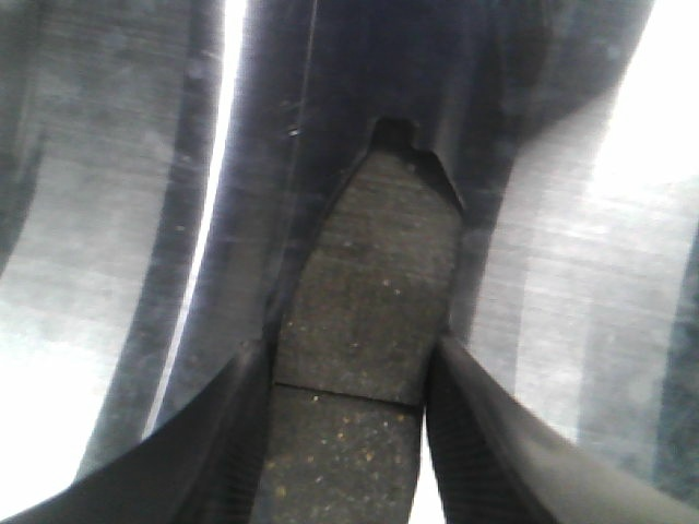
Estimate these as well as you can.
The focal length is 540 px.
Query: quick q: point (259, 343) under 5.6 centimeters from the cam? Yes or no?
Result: No
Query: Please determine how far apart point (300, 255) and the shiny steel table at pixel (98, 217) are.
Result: Around 6.3 centimeters.
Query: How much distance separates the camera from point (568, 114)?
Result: The camera is 15.6 centimeters from point (568, 114).
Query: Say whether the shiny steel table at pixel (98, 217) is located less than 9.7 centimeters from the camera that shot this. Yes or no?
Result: No
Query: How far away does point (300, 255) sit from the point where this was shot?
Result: Depth: 16.7 centimeters.
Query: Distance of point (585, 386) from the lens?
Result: Somewhere near 16.0 centimeters.
